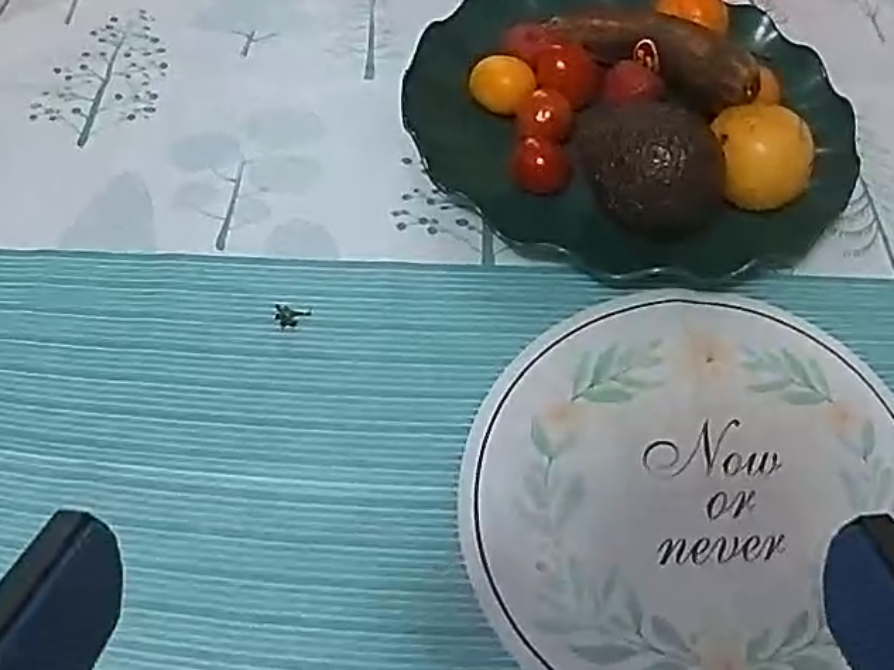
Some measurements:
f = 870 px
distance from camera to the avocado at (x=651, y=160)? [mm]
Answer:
About 374 mm
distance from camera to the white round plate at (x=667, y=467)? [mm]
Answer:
About 339 mm
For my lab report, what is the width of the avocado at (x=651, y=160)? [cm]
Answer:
About 6 cm
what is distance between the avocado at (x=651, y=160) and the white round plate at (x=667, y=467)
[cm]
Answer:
About 13 cm
